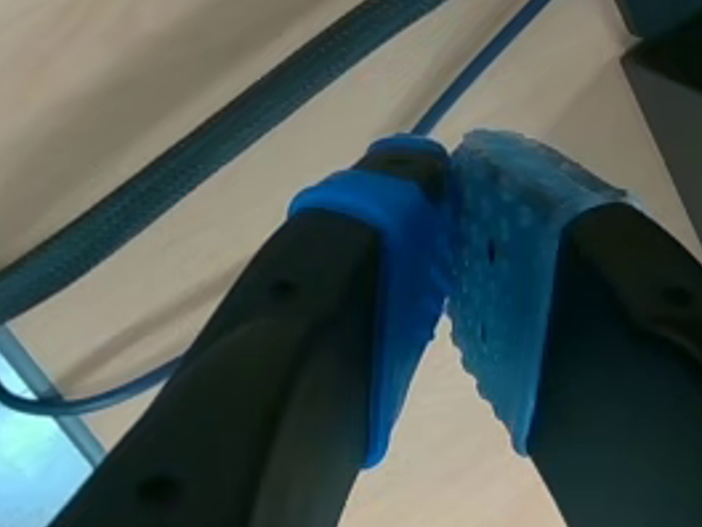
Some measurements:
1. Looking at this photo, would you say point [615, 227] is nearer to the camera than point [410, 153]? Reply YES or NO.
YES
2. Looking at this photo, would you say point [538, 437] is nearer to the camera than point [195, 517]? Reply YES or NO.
NO
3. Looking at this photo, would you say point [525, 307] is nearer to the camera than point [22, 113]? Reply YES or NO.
YES
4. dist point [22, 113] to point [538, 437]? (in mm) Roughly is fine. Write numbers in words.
Two hundred sixty-three millimetres
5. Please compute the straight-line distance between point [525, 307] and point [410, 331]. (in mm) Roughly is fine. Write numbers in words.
Fifteen millimetres
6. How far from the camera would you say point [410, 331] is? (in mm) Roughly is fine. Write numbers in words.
One hundred twenty millimetres
